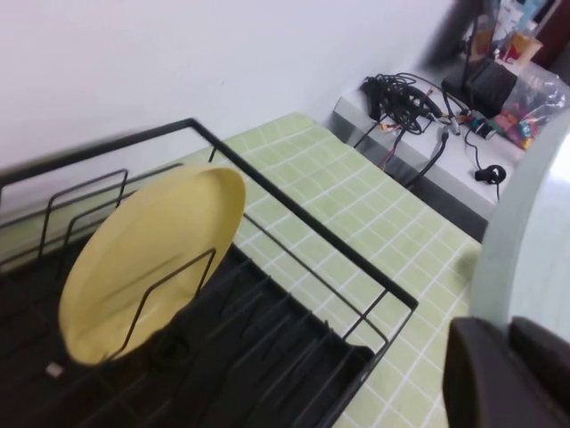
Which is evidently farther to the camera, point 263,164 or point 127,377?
point 263,164

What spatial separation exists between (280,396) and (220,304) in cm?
12.5

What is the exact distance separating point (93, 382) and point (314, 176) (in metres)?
0.514

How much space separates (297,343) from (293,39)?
42.1cm

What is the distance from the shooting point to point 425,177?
1028 mm

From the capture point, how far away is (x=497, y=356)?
0.301ft

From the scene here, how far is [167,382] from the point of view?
0.508m

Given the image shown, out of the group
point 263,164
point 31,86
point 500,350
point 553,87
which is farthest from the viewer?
point 553,87

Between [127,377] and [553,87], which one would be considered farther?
[553,87]

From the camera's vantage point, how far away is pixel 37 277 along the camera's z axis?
0.534m

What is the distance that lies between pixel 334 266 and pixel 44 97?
42.4cm

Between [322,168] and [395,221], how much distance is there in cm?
15.2

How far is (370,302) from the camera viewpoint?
0.711 meters

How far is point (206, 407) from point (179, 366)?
47mm

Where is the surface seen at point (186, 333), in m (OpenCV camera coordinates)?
(-0.098, 0.117, 0.558)

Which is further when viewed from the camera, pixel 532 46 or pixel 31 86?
pixel 532 46

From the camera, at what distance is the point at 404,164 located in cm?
104.6

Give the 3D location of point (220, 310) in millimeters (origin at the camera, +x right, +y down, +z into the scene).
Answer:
(-68, 100, 600)

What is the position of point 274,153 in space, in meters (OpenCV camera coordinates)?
(-0.012, -0.113, 0.896)

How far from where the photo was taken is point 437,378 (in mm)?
639

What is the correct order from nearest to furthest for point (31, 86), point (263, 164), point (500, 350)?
point (500, 350) → point (31, 86) → point (263, 164)

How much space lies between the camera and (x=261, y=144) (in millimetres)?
900

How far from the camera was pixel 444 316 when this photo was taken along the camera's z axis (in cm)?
73.4
